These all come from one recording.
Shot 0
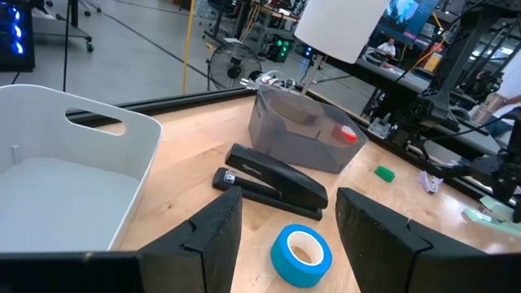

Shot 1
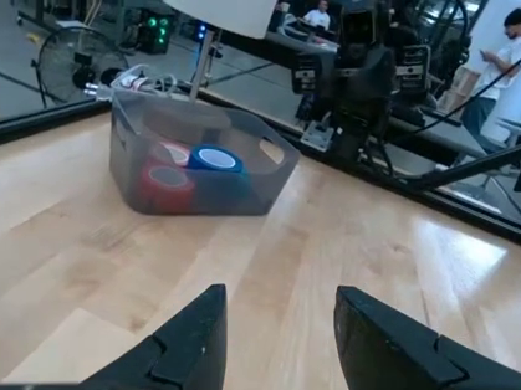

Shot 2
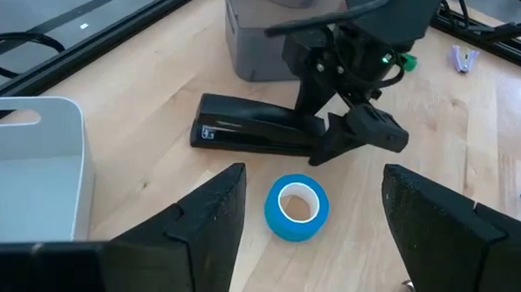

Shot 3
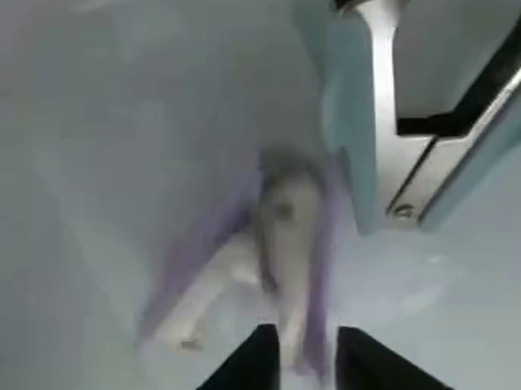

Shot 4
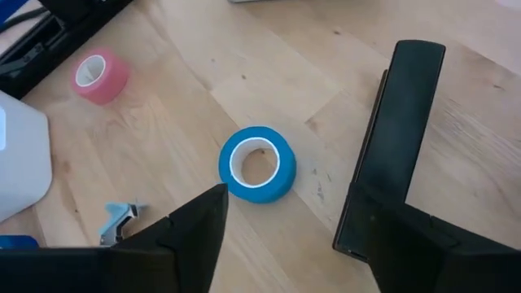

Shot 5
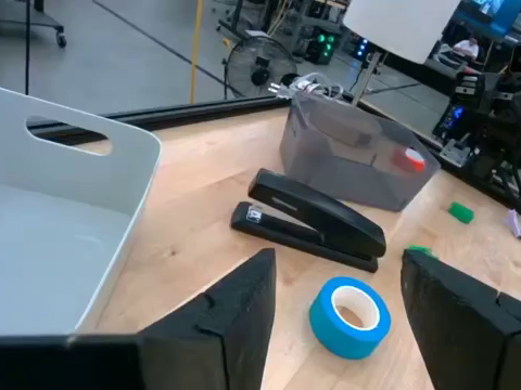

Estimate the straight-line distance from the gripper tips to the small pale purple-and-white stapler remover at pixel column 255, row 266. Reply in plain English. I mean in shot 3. The small pale purple-and-white stapler remover at pixel column 255, row 266 lies roughly 29 millimetres from the fingertips.
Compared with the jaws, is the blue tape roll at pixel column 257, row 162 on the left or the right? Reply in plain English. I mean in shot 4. Relative to the end effector, the blue tape roll at pixel column 257, row 162 falls on the left.
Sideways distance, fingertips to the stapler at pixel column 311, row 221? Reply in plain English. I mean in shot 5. Laterally, the stapler at pixel column 311, row 221 lies away from the gripper tips by 3 millimetres to the left.
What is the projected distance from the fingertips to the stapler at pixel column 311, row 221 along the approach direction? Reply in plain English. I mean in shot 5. In the gripper's forward direction, the gap from the tips to the stapler at pixel column 311, row 221 measures 209 millimetres.
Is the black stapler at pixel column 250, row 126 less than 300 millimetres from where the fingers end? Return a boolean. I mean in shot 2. True
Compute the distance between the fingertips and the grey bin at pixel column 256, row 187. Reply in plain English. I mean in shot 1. The gap between the jaw tips and the grey bin at pixel column 256, row 187 is about 353 millimetres.
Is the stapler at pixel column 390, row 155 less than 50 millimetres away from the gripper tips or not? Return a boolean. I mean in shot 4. False
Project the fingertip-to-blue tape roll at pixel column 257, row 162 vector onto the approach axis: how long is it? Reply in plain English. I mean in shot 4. The blue tape roll at pixel column 257, row 162 lies ahead of the gripper tips, along the gripper axis, by 123 millimetres.
